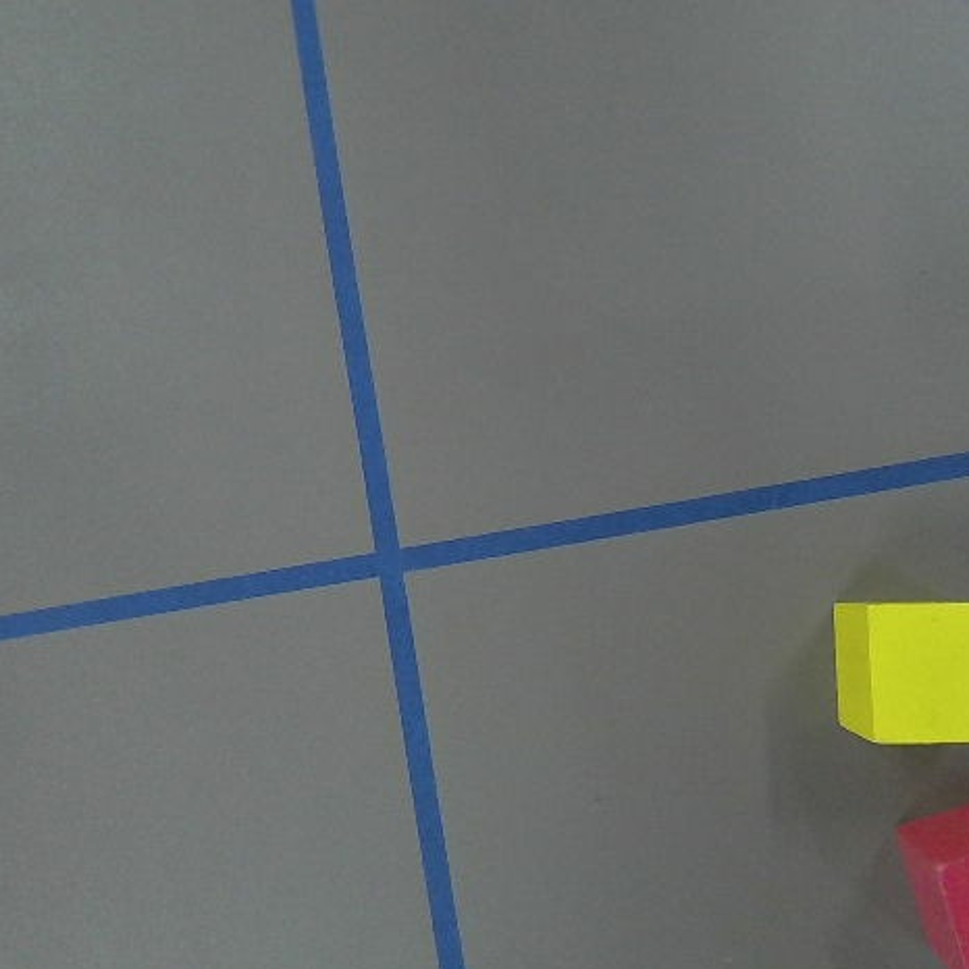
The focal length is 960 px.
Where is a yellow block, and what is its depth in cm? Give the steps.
Pixel: (922, 666)
Endpoints: (923, 604), (923, 743)
Size in pixels = 743 - 604 = 139 px
True size ~ 4.9 cm
Distance = focal length * true size / size in pixels = 960 * 4.9 / 139 = 33.8 cm
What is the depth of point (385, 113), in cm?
41.0
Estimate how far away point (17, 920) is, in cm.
39.4
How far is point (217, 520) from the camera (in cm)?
40.2
